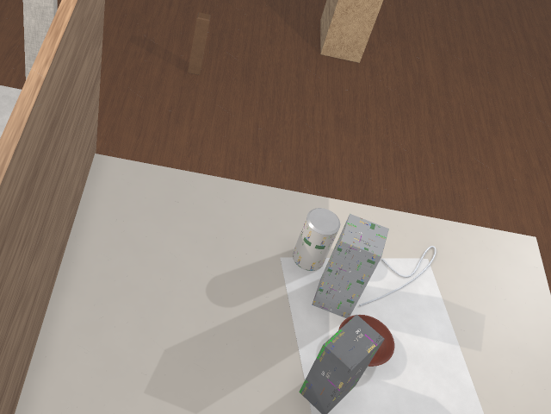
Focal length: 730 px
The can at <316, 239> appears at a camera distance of 1.4 m.
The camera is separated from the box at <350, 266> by 1.3 m.
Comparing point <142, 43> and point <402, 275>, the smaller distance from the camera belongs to point <402, 275>.
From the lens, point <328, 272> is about 1.3 m away.
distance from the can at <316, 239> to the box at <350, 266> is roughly 0.1 m
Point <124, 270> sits 1.4 m from the camera.
